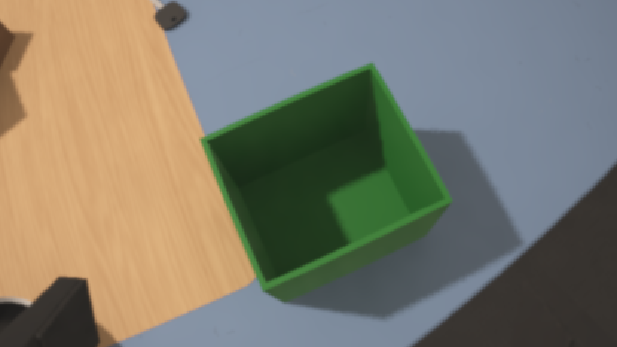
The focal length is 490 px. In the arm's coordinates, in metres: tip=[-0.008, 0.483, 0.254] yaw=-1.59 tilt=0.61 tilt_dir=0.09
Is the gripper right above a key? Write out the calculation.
Key: at (167, 12)
Where the gripper would land if lowered straight down: (328, 329)
Gap right in the picture ≈ -0.118 m
Gap up in the picture ≈ 0.224 m
Picture right, in the arm's axes = (cos(yaw), sin(yaw)) = (cos(-1.59), sin(-1.59)) = (-0.019, -1.000)
Picture up, in the arm's axes = (-sin(yaw), cos(yaw)) = (1.000, -0.019)
Move = gap right × picture right + gap up × picture up = -0.118 × (-0.019, -1.000) + 0.224 × (1.000, -0.019) = (0.226, 0.114) m
New position = tip + move = (-0.008, 0.483) + (0.226, 0.114) = (0.218, 0.597) m
Distance to move = √(0.226² + 0.114²) = 0.253 m
Lined up (within 0.02 m)? 0.253 ≥ 0.02, so no
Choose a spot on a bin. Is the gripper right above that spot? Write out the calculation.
Bin: at (324, 182)
Where the gripper would land if lowered straight down: (328, 329)
Gap right in the picture ≈ -0.002 m
Gap up in the picture ≈ 0.087 m
Picture right, in the arm's axes = (cos(yaw), sin(yaw)) = (cos(-1.59), sin(-1.59)) = (-0.019, -1.000)
Picture up, in the arm's axes = (-sin(yaw), cos(yaw)) = (1.000, -0.019)
Move = gap right × picture right + gap up × picture up = -0.002 × (-0.019, -1.000) + 0.087 × (1.000, -0.019) = (0.087, 0.000) m
New position = tip + move = (-0.008, 0.483) + (0.087, 0.000) = (0.079, 0.483) m
Distance to move = √(0.087² + 0.000²) = 0.087 m
Lined up (within 0.02 m)? 0.087 ≥ 0.02, so no
